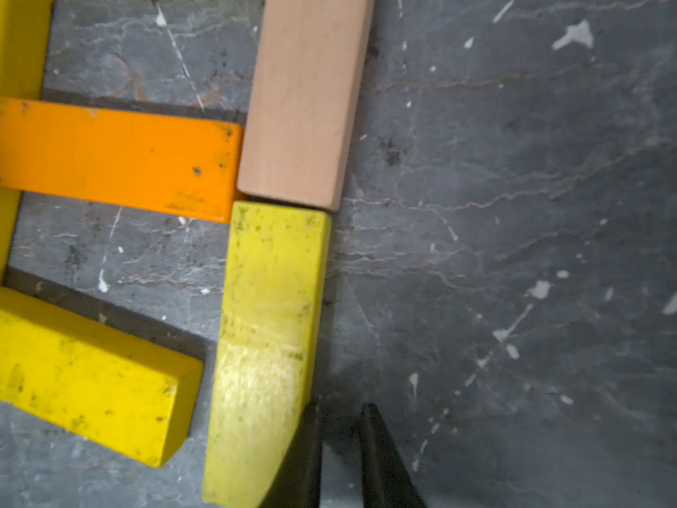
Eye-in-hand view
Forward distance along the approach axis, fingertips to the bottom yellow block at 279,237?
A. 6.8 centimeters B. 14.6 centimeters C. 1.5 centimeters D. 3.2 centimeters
C.
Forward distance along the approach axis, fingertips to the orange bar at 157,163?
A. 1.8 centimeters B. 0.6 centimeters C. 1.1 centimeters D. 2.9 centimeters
D.
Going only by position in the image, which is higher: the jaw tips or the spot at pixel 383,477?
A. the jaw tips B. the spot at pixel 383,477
A.
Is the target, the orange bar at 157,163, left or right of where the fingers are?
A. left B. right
A.
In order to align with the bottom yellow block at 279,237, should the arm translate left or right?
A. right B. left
B.
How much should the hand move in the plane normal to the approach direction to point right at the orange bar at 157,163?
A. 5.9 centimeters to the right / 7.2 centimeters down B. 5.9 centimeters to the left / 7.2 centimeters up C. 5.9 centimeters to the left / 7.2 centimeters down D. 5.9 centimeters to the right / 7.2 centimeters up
B.
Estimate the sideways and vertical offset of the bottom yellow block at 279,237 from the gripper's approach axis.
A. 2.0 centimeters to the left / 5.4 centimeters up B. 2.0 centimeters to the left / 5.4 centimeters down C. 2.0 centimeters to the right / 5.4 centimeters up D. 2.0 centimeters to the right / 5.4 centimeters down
A.
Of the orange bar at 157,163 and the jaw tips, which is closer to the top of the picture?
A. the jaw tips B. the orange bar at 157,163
B.
